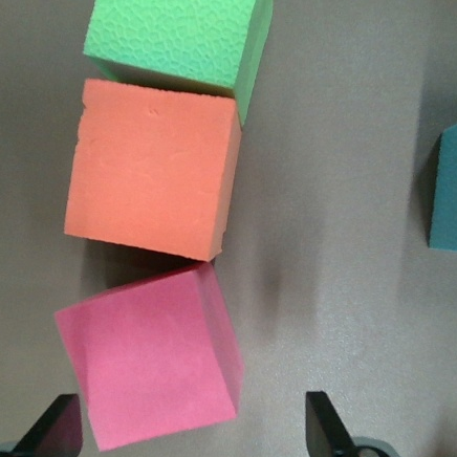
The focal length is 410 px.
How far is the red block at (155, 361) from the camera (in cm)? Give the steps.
Actual size ≈ 5.8 cm
Edges: (133, 284), (176, 432)
Size in the image = √((176 − 133)² + (432 − 284)²) = 154 px
Depth = focal length × actual size ÷ size in the image = 410 × 5.8 ÷ 154 = 15.4 cm
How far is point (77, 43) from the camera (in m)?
0.21
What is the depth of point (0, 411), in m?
0.23
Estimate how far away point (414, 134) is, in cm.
20.1
